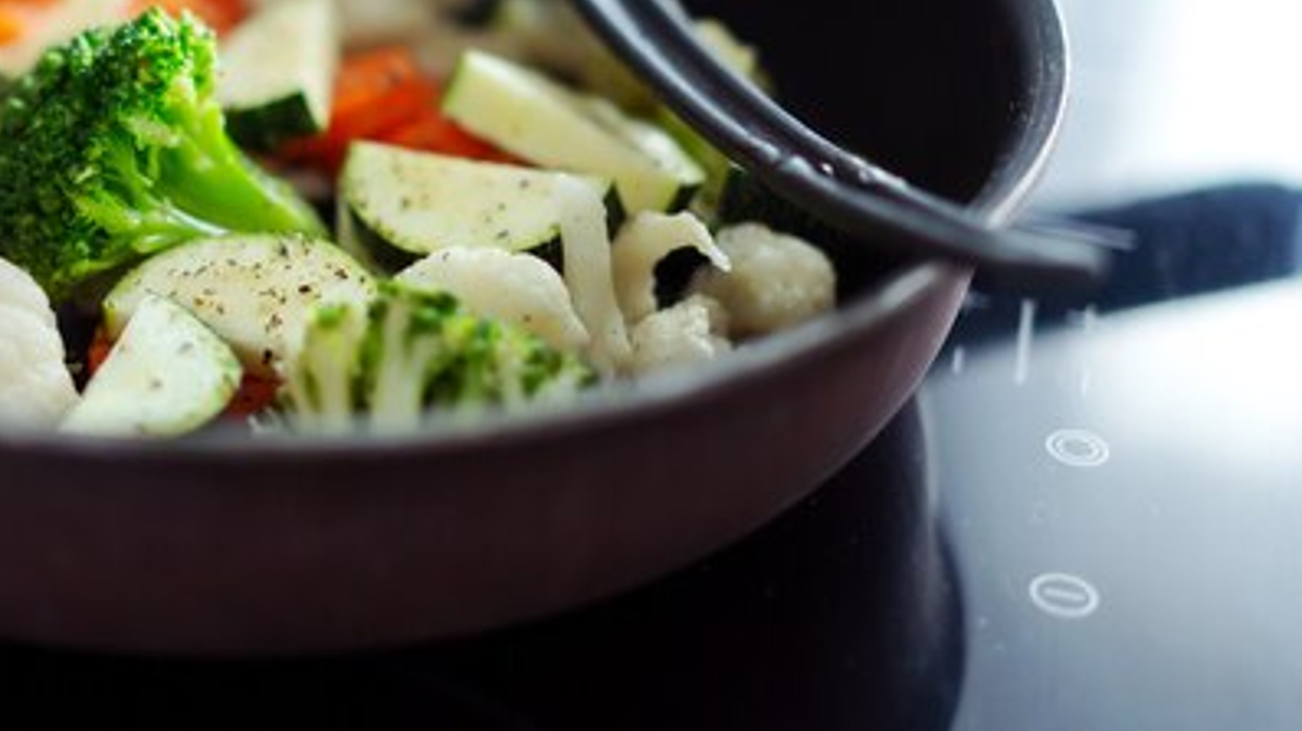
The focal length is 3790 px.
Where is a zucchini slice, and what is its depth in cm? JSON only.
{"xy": [569, 132], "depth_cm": 58.7}
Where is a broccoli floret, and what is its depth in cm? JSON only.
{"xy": [119, 155], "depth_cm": 55.4}
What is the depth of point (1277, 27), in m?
0.683
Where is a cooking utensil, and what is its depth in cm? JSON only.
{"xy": [729, 99], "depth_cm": 56.5}
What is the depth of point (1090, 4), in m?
0.687
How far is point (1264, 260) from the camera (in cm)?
61.3
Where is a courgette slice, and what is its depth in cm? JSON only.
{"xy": [447, 204], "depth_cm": 56.6}
